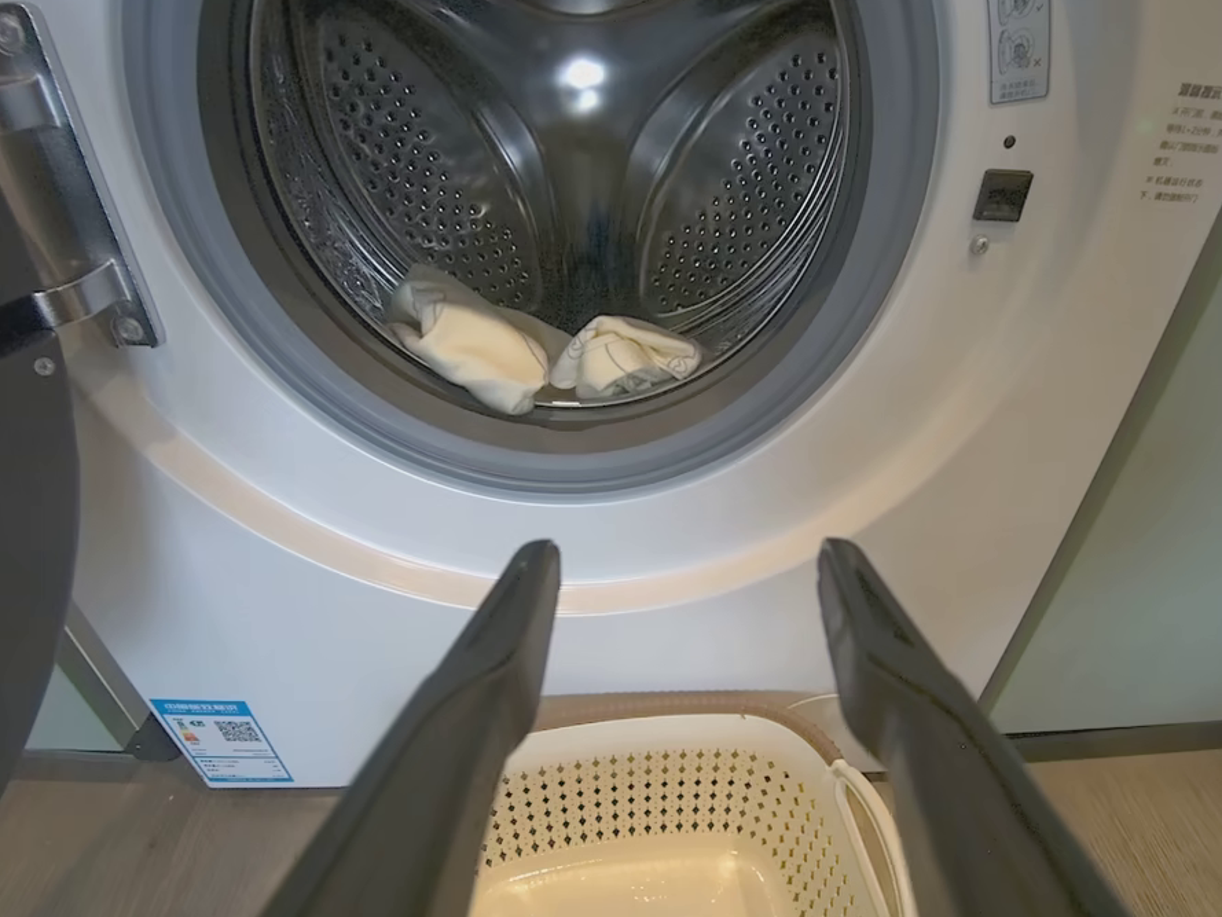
estimated width of the cream garment at 621,359 - 1.9 inches.
the cream garment at 621,359 camera depth - 16.4 inches.
depth reading for the washer at 964,139 - 11.3 inches.
the cream garment at 621,359 long side - 3.7 inches.
